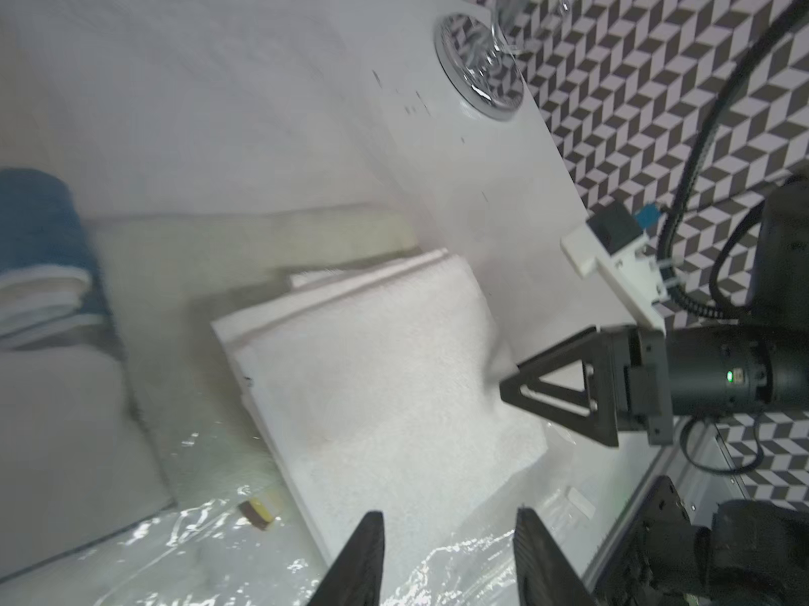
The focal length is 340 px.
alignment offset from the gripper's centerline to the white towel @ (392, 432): left 0.017 m, down 0.065 m
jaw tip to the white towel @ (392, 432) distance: 0.113 m
